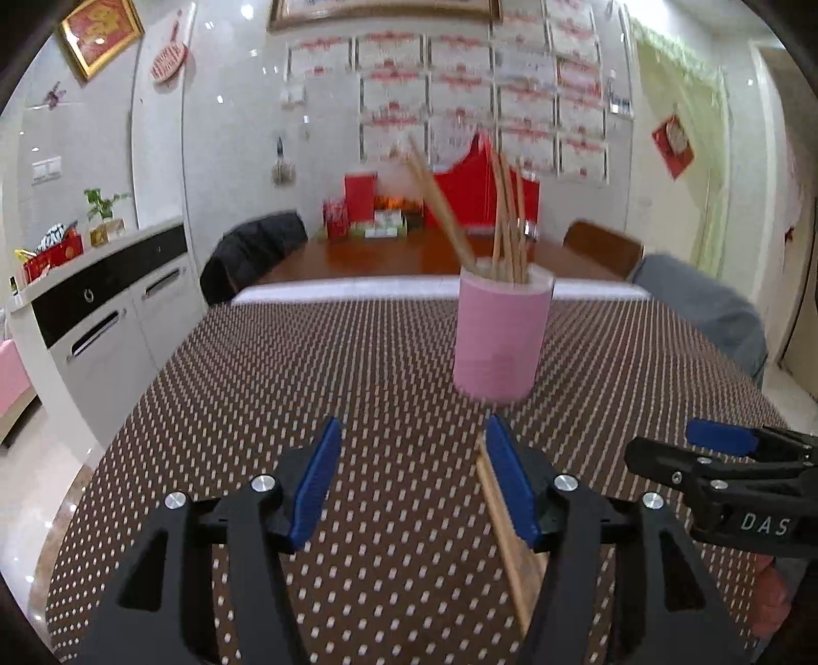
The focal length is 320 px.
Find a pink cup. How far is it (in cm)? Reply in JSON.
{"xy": [501, 319], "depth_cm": 23.5}
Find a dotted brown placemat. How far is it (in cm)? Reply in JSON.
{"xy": [399, 576], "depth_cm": 14.1}
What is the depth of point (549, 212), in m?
1.178
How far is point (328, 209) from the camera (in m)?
0.873
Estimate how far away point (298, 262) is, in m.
0.673
